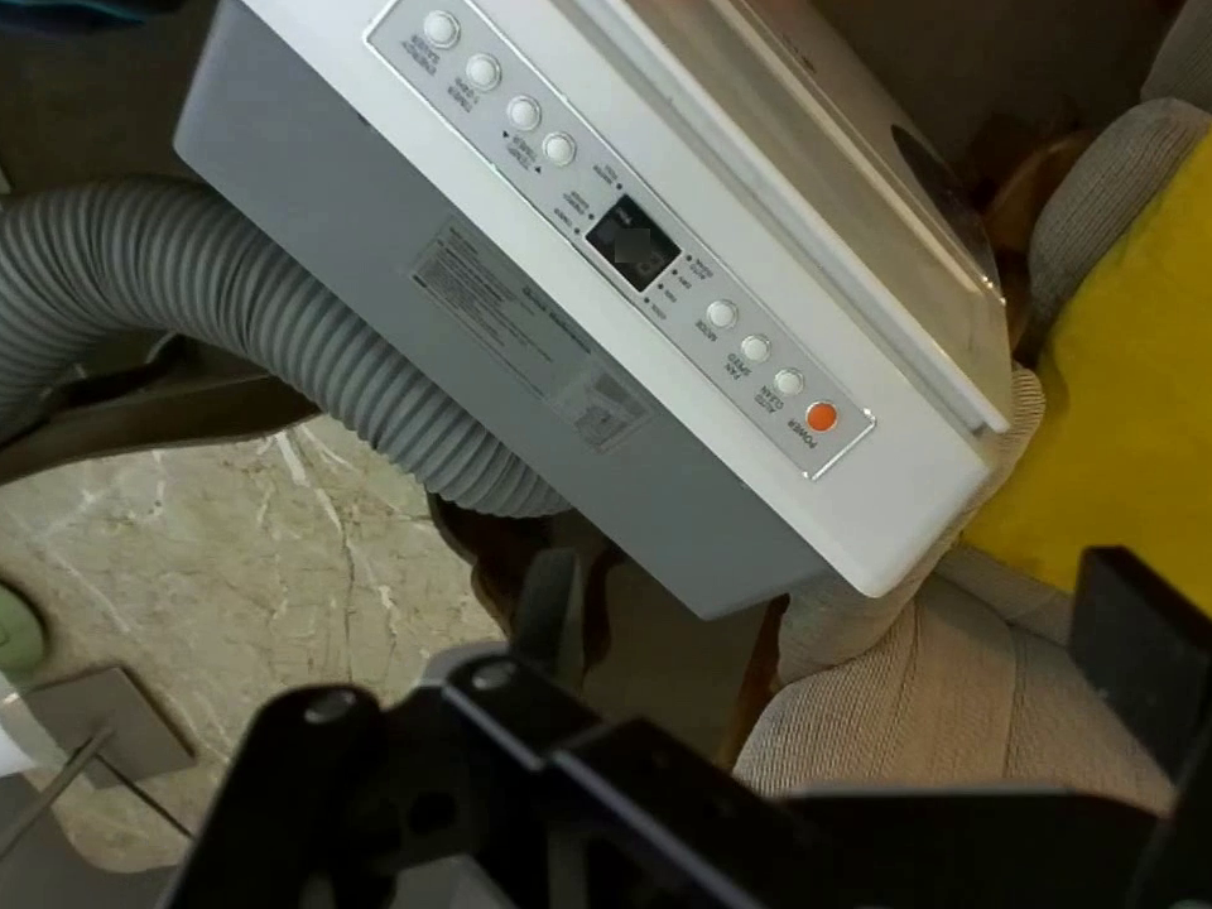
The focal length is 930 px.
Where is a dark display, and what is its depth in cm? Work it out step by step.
Location: (626, 237)
Edges: (604, 216), (661, 272)
Apparent size = sqrt((661 - 604)^2 + (272 - 216)^2) = 80 px
Physical size: about 3.9 cm
Distance from the camera = focal length * physical size / apparent size = 930 * 3.9 / 80 = 45.3 cm
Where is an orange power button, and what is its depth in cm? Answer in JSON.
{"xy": [822, 412], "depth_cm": 49.4}
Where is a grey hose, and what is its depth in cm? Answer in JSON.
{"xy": [115, 256], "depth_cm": 74.2}
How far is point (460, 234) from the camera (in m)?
0.488
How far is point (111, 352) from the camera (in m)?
1.372
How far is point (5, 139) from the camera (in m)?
1.365
